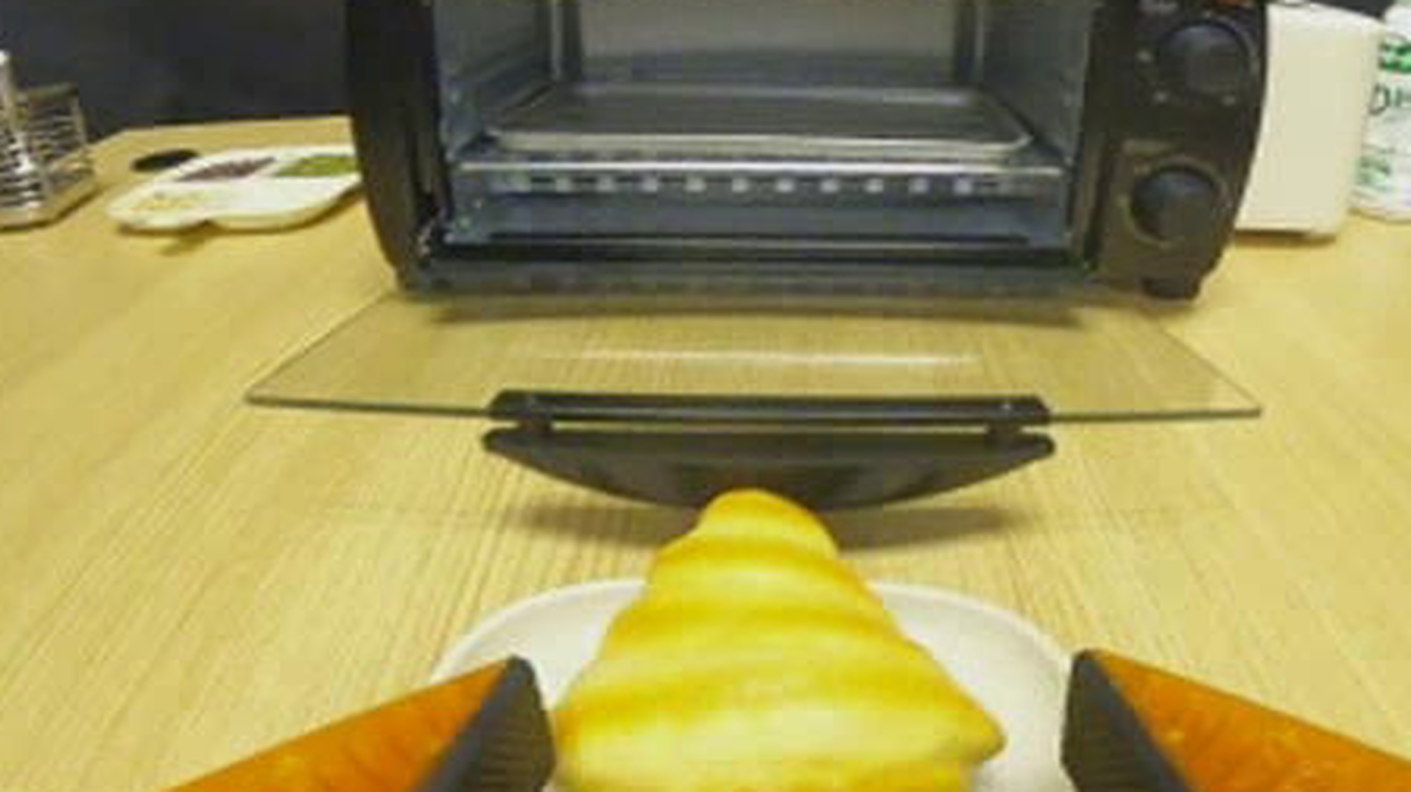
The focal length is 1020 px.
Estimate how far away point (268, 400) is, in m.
0.342
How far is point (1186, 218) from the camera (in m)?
0.388
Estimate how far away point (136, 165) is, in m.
0.710
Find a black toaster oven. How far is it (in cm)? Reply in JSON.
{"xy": [1198, 111], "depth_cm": 36.9}
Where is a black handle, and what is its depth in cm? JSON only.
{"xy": [768, 441], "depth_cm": 26.1}
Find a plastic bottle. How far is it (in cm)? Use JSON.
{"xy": [1406, 95], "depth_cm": 53.0}
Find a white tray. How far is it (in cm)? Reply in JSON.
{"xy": [240, 187], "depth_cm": 58.0}
